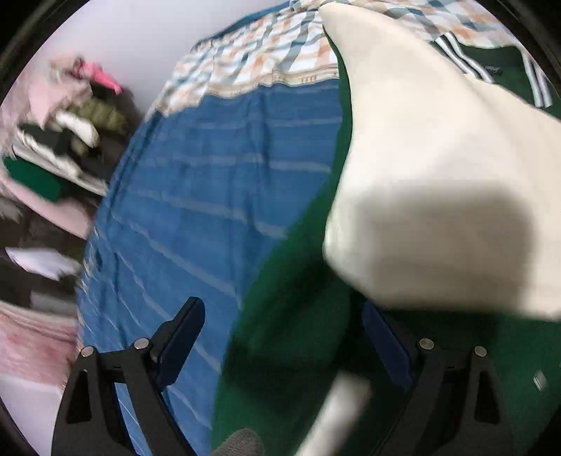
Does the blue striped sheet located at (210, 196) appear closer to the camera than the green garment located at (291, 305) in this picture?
No.
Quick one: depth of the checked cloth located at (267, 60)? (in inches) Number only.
11.3
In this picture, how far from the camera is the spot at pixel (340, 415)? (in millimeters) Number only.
97
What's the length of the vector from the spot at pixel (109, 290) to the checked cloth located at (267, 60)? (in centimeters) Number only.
50.1
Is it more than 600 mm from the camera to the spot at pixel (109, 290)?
No.
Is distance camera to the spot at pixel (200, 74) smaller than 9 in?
No.
